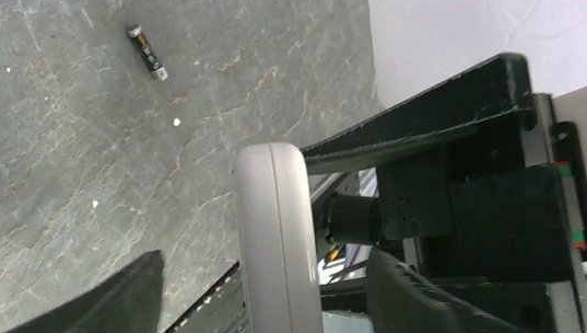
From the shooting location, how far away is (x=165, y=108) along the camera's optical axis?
0.361m

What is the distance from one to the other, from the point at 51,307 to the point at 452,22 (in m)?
0.682

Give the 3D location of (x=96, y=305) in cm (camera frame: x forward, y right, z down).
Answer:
(9.7, -4.2, 3.0)

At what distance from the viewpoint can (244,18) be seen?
0.450 m

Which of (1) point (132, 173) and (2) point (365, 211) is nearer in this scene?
(1) point (132, 173)

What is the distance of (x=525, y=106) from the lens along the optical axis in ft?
0.545

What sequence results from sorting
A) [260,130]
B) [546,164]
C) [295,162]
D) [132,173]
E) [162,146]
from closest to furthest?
[295,162] → [546,164] → [132,173] → [162,146] → [260,130]

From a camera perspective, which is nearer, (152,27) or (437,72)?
(152,27)

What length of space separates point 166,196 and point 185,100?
79 mm

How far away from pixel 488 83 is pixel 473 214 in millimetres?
51

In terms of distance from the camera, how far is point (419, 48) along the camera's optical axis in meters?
0.782

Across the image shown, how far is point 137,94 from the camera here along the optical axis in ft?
1.104

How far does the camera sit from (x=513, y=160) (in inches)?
6.98

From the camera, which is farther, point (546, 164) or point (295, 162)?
point (546, 164)

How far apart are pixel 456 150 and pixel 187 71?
24.9 centimetres

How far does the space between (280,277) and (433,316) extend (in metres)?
0.041

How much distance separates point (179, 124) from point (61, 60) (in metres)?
0.110

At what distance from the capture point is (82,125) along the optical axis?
0.971 feet

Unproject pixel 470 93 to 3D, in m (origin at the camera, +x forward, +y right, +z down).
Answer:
(0.173, 0.063, -0.026)

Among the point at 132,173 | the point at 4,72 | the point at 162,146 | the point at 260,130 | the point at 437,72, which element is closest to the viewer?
the point at 4,72

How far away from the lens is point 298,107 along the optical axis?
1.802 ft

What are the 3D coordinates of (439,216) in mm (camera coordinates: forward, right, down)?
(201, 61, 21)

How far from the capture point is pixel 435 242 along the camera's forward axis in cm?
20.2
